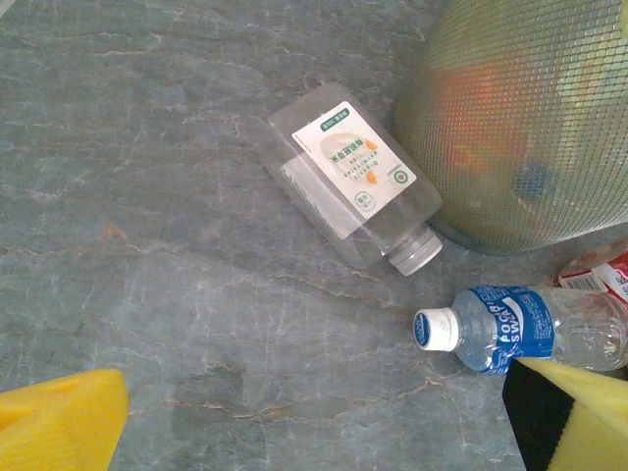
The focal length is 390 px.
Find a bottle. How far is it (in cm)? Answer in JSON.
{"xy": [337, 162], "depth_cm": 29.5}
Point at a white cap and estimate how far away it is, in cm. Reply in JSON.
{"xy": [437, 328], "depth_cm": 27.4}
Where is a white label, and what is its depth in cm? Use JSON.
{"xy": [367, 172], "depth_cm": 29.8}
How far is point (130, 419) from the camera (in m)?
0.26
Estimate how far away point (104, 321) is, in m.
0.27
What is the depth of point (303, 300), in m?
0.31
